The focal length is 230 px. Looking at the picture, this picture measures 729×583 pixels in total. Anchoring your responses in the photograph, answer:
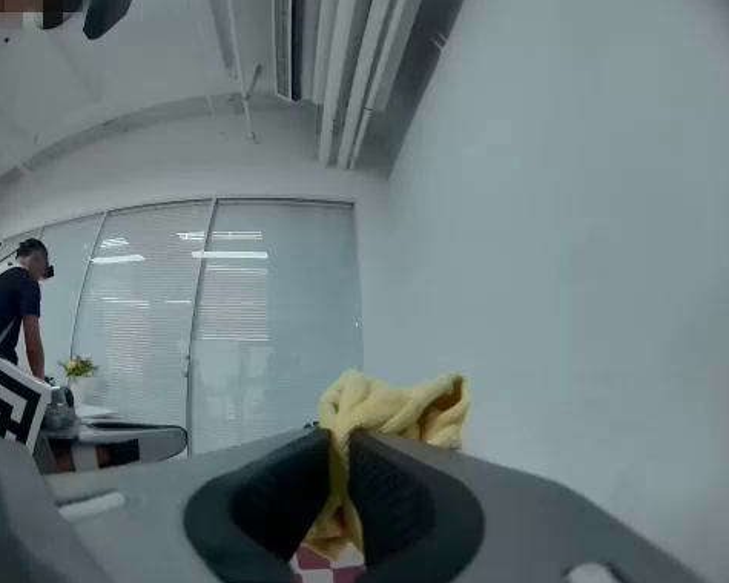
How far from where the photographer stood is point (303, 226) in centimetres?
163.4

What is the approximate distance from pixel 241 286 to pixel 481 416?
1.467 meters

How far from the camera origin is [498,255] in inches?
29.84

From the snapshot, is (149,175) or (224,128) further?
(224,128)

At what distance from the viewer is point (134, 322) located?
1103 millimetres

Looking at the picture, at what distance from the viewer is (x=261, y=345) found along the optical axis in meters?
1.286

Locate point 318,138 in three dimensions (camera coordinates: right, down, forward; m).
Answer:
(-0.399, -1.431, 1.946)

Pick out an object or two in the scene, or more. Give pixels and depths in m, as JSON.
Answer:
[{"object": "cloth", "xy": [392, 405], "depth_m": 0.114}]

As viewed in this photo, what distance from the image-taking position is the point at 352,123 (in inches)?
59.61

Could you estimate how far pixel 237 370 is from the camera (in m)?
1.200

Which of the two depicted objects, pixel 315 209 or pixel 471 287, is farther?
pixel 315 209

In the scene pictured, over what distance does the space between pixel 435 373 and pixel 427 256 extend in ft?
1.977

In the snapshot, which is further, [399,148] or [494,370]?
[399,148]

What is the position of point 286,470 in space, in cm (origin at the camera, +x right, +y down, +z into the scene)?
(-2.7, 6.5, 6.6)

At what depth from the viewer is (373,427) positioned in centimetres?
10.7

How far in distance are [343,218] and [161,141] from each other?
1986 millimetres

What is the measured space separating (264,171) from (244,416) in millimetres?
1823

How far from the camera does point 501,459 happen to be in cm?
59.0
